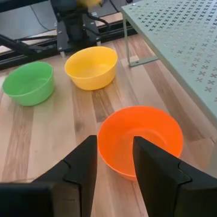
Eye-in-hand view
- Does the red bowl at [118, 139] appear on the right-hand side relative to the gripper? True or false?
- True.
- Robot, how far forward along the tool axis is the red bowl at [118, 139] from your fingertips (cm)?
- 19.5 centimeters.
